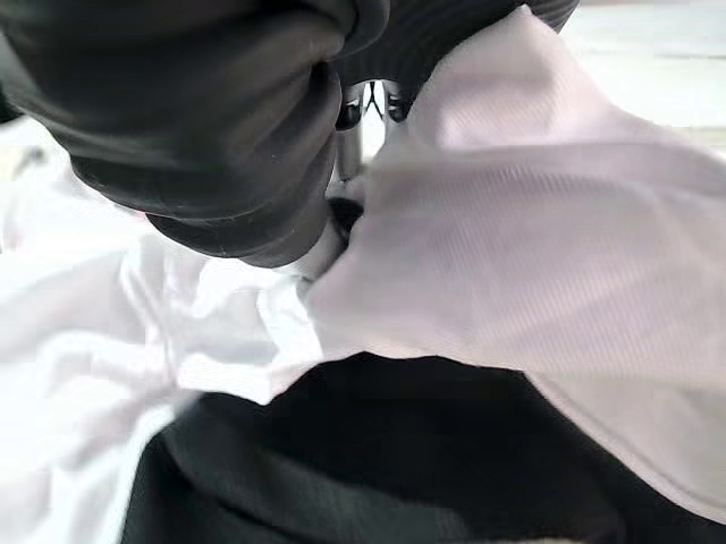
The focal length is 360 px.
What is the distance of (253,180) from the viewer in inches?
2.67

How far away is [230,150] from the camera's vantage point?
62 mm

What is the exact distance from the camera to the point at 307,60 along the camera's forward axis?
0.210 ft

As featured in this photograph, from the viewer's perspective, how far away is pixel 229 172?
65mm

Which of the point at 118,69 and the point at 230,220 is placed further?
the point at 230,220

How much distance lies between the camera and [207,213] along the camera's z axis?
0.231 feet

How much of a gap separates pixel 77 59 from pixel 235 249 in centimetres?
3.6

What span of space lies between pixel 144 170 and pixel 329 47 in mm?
40

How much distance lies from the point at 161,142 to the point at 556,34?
0.250 feet

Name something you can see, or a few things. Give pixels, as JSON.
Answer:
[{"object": "white cloth", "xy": [511, 228]}]

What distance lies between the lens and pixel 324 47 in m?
0.07

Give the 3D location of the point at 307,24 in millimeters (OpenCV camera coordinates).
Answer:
(-5, -36, 50)

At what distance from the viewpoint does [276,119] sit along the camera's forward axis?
0.217 ft

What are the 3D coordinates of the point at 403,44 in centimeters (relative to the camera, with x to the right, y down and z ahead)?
(1.1, -4.6, 6.9)

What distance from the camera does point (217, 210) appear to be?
70 mm
